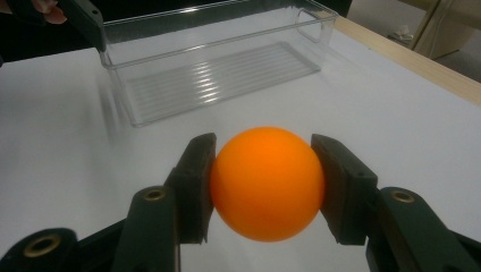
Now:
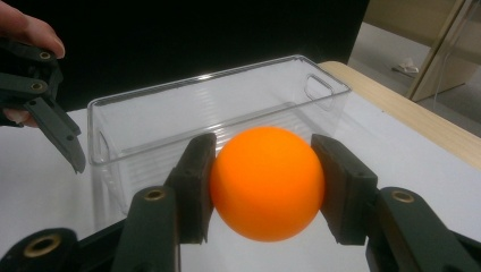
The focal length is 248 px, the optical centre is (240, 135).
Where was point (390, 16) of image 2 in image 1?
out of view
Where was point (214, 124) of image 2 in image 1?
[211, 59]
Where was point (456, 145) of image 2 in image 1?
[434, 77]
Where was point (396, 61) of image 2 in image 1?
[392, 29]
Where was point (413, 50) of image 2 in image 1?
[410, 17]
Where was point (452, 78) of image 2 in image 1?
[446, 44]
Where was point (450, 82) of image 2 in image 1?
[444, 47]
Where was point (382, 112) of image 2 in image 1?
[368, 49]
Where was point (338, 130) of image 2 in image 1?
[326, 63]
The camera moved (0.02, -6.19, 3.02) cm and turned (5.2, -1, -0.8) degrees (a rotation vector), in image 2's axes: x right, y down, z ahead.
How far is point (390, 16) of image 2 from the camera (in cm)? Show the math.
Match in image 1: out of view, so can't triangulate
Depth by eye ≈ 149.4 cm
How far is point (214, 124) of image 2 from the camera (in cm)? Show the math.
Match in image 1: (211, 59)
Lens distortion: small
Without the rotation = (211, 59) rotated by (-5.2, 1, 0.8) degrees = (217, 83)
Shift in y = 83 − 124 = -41 px
Pixels from centre = 83 − 135 = -52 px
Depth = (focal length × move down − pixels from centre × move ahead) ÷ shift = (248 × (-6.19) − (-52) × 3.02) ÷ (-41) = (-1535.12 − (-157.04)) ÷ (-41) = -1378.08 ÷ (-41) = 33.6 cm
